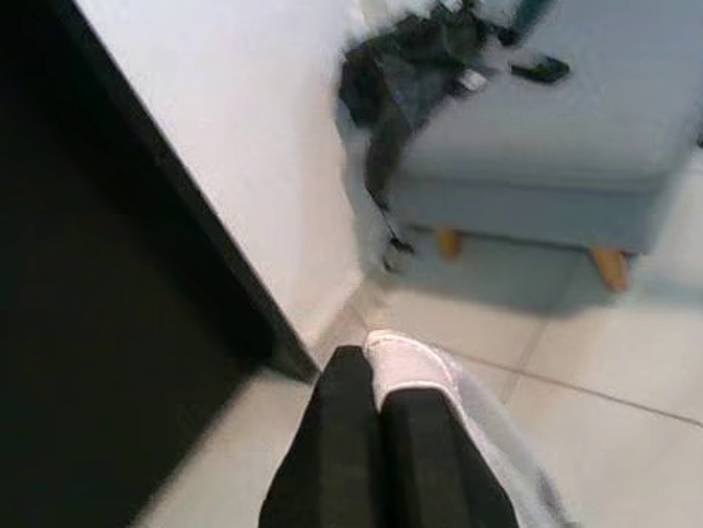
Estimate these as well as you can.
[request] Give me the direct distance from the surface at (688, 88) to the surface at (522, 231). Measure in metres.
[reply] ~0.301 metres
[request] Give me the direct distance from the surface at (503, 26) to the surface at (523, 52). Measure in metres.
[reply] ~0.104 metres
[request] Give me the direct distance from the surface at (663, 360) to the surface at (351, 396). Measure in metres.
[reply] ~1.003 metres
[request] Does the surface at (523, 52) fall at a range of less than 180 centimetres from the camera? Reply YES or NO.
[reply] YES.
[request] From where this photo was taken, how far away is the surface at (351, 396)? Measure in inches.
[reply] 3.1 inches or so.
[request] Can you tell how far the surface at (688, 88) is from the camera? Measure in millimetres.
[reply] Approximately 862 millimetres.
